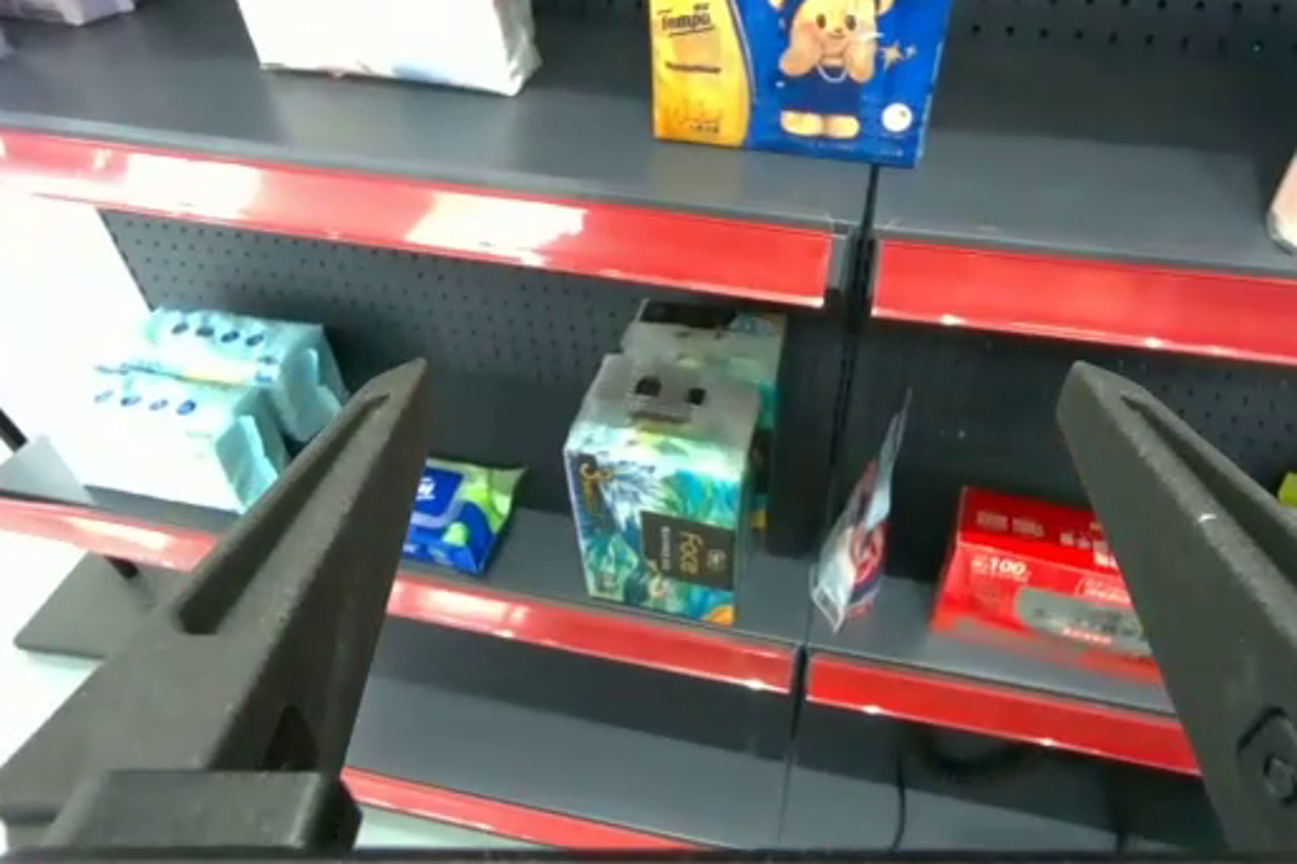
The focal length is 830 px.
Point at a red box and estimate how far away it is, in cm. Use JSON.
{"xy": [1031, 573], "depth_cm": 64.1}
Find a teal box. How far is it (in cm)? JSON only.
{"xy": [661, 434], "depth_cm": 61.4}
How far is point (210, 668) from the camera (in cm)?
7.3
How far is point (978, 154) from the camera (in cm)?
50.2
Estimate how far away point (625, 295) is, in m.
0.839
